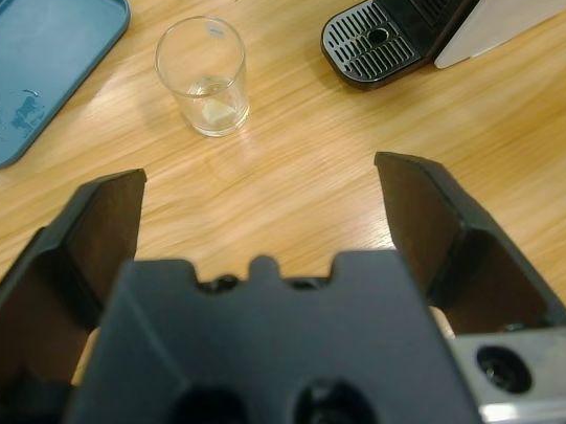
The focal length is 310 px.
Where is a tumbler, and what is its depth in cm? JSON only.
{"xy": [202, 75], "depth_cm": 33.3}
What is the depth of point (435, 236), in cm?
8.4
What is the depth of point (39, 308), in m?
0.069
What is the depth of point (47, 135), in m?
0.326
